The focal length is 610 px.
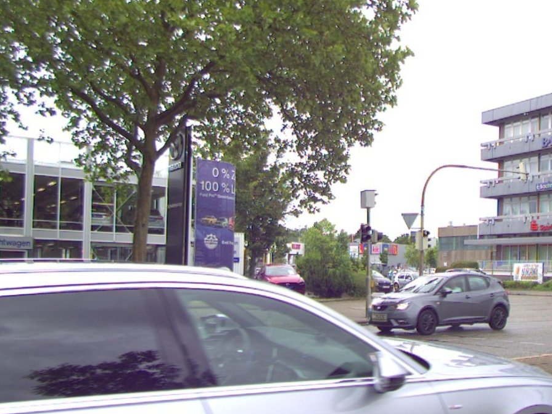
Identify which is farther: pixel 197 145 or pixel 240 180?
pixel 197 145

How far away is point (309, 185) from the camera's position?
58.0ft

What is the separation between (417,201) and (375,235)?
8.76m

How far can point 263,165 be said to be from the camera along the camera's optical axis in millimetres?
41441

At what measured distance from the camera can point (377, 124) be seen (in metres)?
16.4

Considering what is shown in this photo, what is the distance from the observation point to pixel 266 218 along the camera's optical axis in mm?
40335

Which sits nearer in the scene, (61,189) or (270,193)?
(61,189)

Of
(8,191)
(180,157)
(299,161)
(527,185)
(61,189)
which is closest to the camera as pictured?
(299,161)

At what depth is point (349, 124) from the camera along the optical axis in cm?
1620

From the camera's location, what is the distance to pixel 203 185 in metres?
31.5

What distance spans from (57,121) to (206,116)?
20.2ft

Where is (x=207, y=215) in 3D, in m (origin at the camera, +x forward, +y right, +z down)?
(31.32, -3.51, 0.43)

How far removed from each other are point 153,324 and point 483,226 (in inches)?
2588

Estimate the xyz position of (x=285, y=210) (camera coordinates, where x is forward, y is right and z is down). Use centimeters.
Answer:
(4364, 71, 22)

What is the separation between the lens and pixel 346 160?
60.0ft

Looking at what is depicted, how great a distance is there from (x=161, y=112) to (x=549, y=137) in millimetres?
51224

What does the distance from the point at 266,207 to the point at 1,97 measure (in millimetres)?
24955

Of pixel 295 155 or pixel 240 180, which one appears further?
pixel 240 180

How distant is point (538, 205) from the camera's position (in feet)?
190

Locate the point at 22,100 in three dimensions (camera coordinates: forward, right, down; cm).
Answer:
(1762, -709, -282)

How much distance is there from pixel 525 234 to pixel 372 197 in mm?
44439

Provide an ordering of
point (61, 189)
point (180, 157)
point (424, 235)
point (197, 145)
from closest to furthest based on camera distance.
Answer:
1. point (180, 157)
2. point (424, 235)
3. point (61, 189)
4. point (197, 145)

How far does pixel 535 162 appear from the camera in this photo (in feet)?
198
